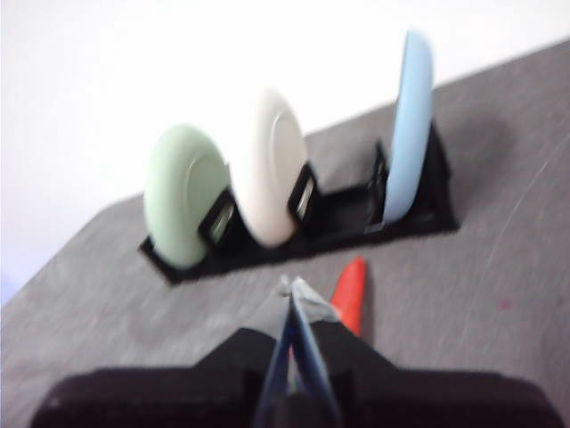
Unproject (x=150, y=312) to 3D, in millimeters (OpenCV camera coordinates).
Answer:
(-194, 137, 554)

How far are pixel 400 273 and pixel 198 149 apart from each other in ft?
0.98

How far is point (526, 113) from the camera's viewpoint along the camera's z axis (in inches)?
20.21

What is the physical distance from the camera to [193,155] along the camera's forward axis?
1.694ft

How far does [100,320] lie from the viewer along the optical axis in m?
0.60

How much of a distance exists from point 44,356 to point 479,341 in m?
0.59

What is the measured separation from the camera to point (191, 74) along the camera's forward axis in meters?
0.81

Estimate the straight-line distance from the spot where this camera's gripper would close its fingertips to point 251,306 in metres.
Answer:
0.34

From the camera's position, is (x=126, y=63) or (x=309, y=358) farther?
(x=126, y=63)

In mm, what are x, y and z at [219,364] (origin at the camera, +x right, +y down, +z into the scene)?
(-14, 30, 80)

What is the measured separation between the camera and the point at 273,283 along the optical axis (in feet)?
1.58

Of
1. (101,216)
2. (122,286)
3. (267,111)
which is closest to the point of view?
(267,111)

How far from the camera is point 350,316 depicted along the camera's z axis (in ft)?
1.14

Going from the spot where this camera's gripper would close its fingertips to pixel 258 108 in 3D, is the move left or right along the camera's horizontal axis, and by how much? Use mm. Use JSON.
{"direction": "left", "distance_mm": 34}

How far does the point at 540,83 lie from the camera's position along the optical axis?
0.56m

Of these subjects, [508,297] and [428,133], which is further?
[428,133]

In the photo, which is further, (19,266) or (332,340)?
(19,266)

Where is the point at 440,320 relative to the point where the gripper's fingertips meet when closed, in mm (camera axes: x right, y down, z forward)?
(123, 64, 202)

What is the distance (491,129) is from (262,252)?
0.34 m

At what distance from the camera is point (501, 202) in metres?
0.41

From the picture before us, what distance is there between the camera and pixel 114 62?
827 mm

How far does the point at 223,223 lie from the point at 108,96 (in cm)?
49.7

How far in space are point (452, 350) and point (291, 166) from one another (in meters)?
0.27

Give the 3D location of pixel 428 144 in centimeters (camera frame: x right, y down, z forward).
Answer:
(13.1, -6.5, 38.7)

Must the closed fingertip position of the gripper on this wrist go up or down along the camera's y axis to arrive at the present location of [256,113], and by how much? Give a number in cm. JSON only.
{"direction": "up", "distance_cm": 12.6}

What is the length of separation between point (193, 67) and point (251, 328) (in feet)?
2.60

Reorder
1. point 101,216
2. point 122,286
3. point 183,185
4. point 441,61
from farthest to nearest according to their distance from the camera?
point 101,216 → point 441,61 → point 122,286 → point 183,185
